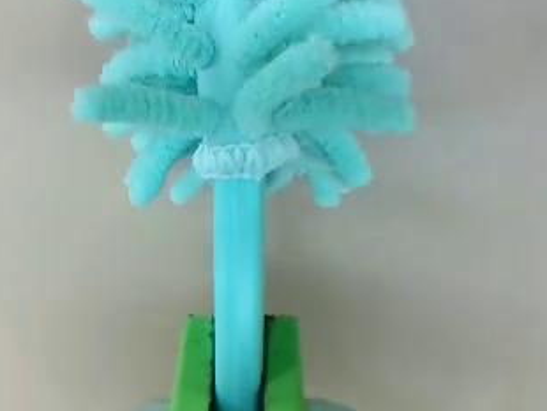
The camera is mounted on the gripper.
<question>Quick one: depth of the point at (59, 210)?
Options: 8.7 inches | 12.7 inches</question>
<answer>8.7 inches</answer>
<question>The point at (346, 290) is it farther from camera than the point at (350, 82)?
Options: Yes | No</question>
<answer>Yes</answer>
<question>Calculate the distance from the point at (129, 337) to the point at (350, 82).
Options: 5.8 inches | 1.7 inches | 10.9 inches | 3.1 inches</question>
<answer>5.8 inches</answer>
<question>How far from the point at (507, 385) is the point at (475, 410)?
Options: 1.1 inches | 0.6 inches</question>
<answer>0.6 inches</answer>
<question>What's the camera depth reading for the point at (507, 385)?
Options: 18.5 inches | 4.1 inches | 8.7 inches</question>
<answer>8.7 inches</answer>
